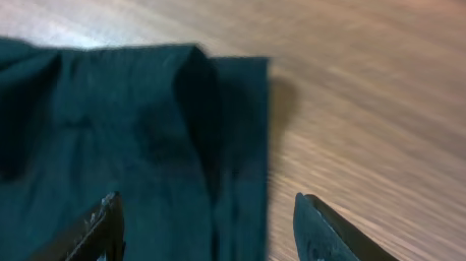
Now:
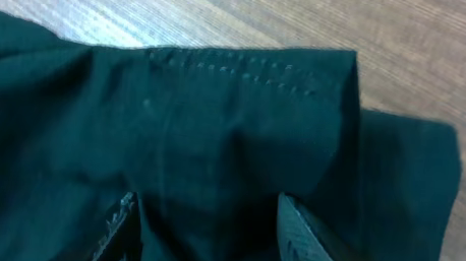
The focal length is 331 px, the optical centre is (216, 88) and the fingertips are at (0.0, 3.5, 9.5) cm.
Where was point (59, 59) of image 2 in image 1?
[41, 62]
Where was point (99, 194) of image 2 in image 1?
[81, 132]
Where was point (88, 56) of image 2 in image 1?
[57, 56]
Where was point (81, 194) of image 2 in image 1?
[72, 134]
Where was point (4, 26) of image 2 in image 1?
out of view
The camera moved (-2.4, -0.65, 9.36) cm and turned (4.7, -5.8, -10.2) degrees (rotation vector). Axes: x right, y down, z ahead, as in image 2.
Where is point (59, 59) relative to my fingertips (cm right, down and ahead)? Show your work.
In image 1: (41, 62)
Lens distortion: small
Without the rotation = (41, 62) rotated by (-4.7, 5.8, 10.2) degrees = (87, 64)
Parallax in x = 87 - 59 = 28 px
Pixels from centre = 87 - 216 = -129 px
Depth = (focal length * move right - pixels from centre * move ahead) / parallax = (331 * (-2.4) - (-129) * 9.36) / 28 = (-794.4 - (-1207.44)) / 28 = 413.04 / 28 = 14.8 cm
Right of the camera = (x - centre x) * depth / focal length = (59 - 216) * 14.8 / 331 = -7.0 cm
Down from the camera = (y - centre y) * depth / focal length = (59 - 88) * 14.8 / 331 = -1.3 cm
From the fingertips = (right, down, depth) - fingertips = (-7.0, -1.3, 14.8) - (0.0, 3.5, 9.5) = (-7.0, -4.8, 5.3) cm
Would closing now pinch that exact spot? no
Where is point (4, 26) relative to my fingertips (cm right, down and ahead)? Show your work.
In image 1: out of view, so can't triangulate
Estimated depth ~ 18.8 cm
Right of the camera ~ -12.2 cm
Down from the camera ~ -3.5 cm
From the fingertips = (right, down, depth) - fingertips = (-12.2, -3.5, 18.8) - (0.0, 3.5, 9.5) = (-12.2, -7.0, 9.3) cm
Would closing now pinch that exact spot? no
